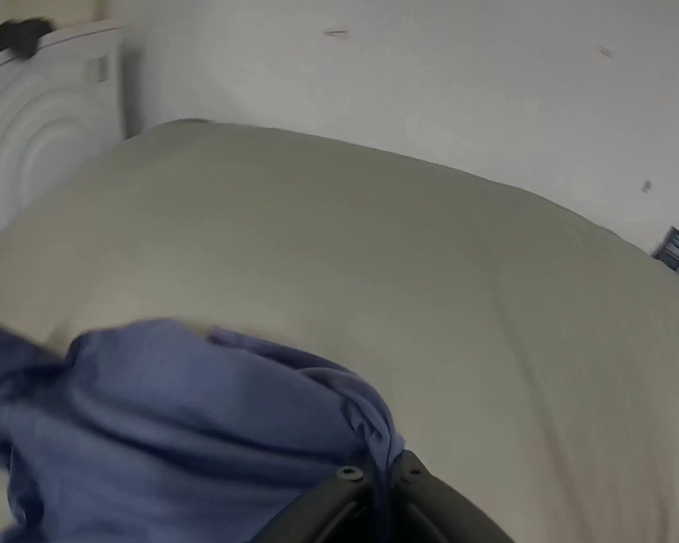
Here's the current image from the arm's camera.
pixel (401, 342) camera range: 25.9cm
viewer distance to pixel (211, 291): 27.0cm
measured depth of pixel (128, 209): 36.1cm
pixel (434, 460) distance from viewpoint: 17.7cm
farther from viewpoint pixel (189, 222) vs pixel (564, 415): pixel (189, 222)
